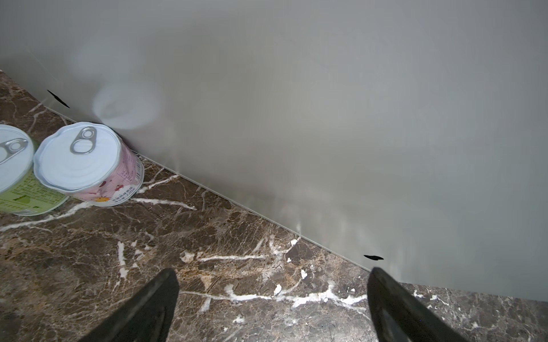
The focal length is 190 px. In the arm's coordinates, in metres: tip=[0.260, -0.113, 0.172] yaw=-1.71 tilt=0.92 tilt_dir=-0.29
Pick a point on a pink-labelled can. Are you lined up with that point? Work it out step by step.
Pink-labelled can: at (86, 164)
Spot straight below the gripper: (244, 273)
Offset right in the picture ≈ -0.172 m
Offset up in the picture ≈ 0.099 m
Picture right, in the arm's axes = (cos(yaw), sin(yaw)) = (cos(-1.71), sin(-1.71)) = (-0.139, -0.990)
Picture up, in the arm's axes = (-sin(yaw), cos(yaw)) = (0.990, -0.139)
Move = offset right × picture right + offset up × picture up = -0.172 × (-0.139, -0.990) + 0.099 × (0.990, -0.139) = (0.122, 0.157) m
Goal = tip + move = (0.260, -0.113) + (0.122, 0.157) = (0.382, 0.044) m
Distance to move = √(0.122² + 0.157²) = 0.199 m
Lined up (within 0.02 m)? 0.199 ≥ 0.02, so no
